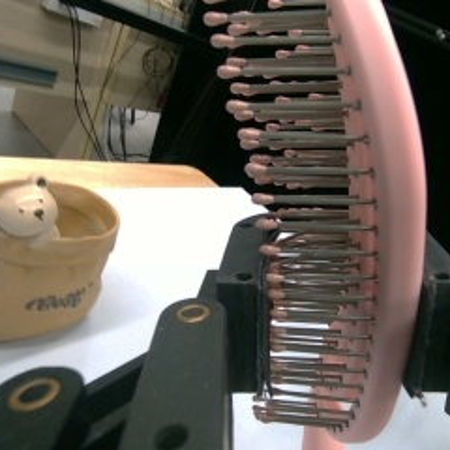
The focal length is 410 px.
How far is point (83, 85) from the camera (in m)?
1.43
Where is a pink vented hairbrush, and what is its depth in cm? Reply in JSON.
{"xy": [338, 323], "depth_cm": 9.0}
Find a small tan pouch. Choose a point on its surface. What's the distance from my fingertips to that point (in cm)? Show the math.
Where the fingertips would meet: pixel (316, 252), depth ≈ 11.4 cm
Small tan pouch: pixel (23, 282), depth ≈ 22.2 cm
Ahead = object depth - fingertip depth = 22.2 - 11.4 = 10.8 cm
Right of the fingertips ≈ -15.2 cm
Down from the fingertips ≈ 2.4 cm
Distance = √(ahead² + right² + down²) = √(10.8² + (-15.2)² + 2.4²) = 18.8 cm
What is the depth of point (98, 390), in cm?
6.4
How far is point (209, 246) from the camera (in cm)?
44.3
